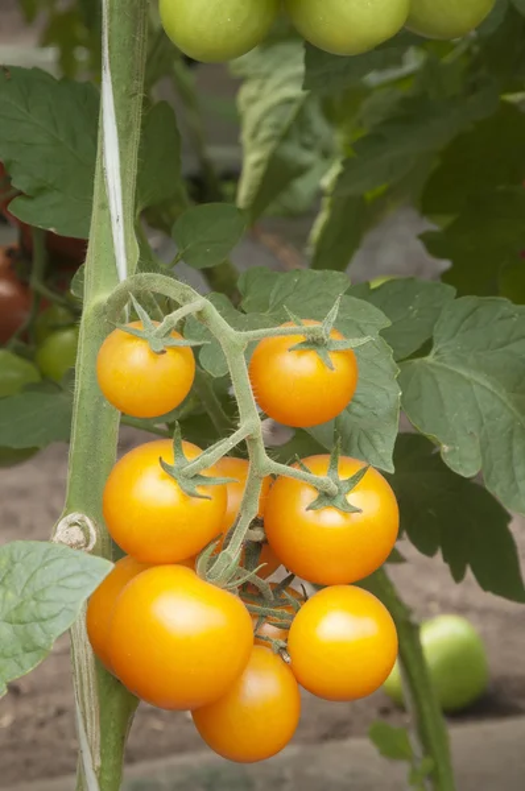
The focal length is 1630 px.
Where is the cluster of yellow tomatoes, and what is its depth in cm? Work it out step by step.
Position in the image: (210, 618)
Opposite edges: (174, 334), (265, 757)
Span in the image = √((265 − 174)² + (757 − 334)²) = 433 px
Real span ≈ 14.8 cm
Distance = focal length × real span ÷ span in the image = 1630 × 14.8 ÷ 433 = 55.7 cm
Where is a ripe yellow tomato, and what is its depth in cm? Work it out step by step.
Position in the image: (178, 638)
Opposite edges: (120, 595), (235, 680)
Span in the image = √((235 − 120)² + (680 − 595)²) = 143 px
Real span ≈ 4.8 cm
Distance = focal length × real span ÷ span in the image = 1630 × 4.8 ÷ 143 = 54.7 cm
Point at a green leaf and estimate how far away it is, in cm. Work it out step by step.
Position in the image: (371, 356)
Opposite edges: (289, 272), (392, 467)
Span in the image = √((392 − 289)² + (467 − 272)²) = 221 px
Real span ≈ 8.5 cm
Distance = focal length × real span ÷ span in the image = 1630 × 8.5 ÷ 221 = 62.7 cm
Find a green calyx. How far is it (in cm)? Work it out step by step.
Position in the image: (156, 332)
Opposite edges: (116, 324), (201, 344)
Span in the image = √((201 − 116)² + (344 − 324)²) = 87 px
Real span ≈ 2.8 cm
Distance = focal length × real span ÷ span in the image = 1630 × 2.8 ÷ 87 = 52.5 cm
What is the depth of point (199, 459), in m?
0.540
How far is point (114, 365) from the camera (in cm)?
54.5
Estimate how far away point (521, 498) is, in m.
0.672
